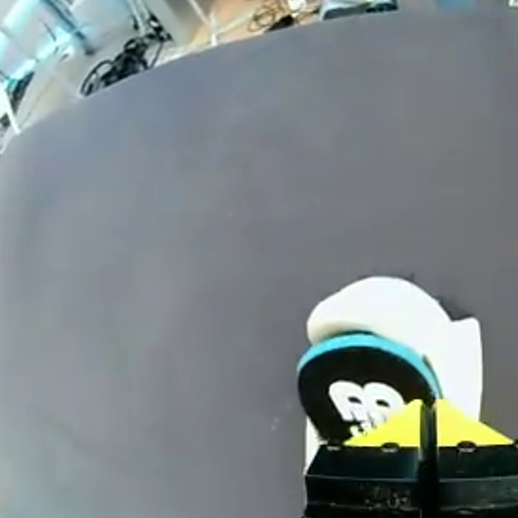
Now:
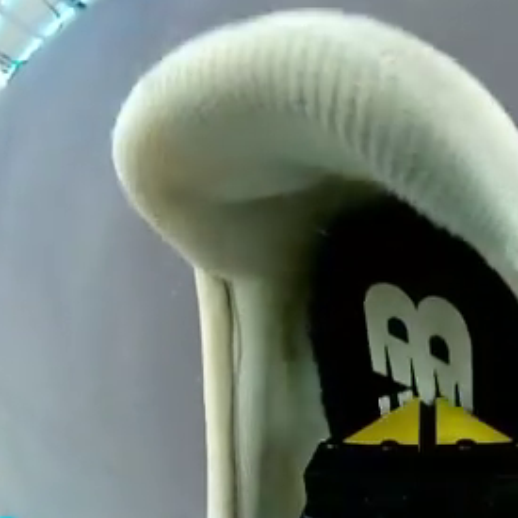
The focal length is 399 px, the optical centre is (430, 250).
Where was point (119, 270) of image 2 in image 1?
[187, 328]
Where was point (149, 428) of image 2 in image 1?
[209, 437]
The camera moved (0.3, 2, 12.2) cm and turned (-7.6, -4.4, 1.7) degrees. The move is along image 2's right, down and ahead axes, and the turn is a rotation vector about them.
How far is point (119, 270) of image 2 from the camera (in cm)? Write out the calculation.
Match in image 1: (187, 328)
Lens distortion: too large to triangulate
Estimated depth ~ 17.6 cm
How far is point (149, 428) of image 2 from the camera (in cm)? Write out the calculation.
Match in image 1: (209, 437)
Lens distortion: too large to triangulate
Estimated depth ~ 15.6 cm
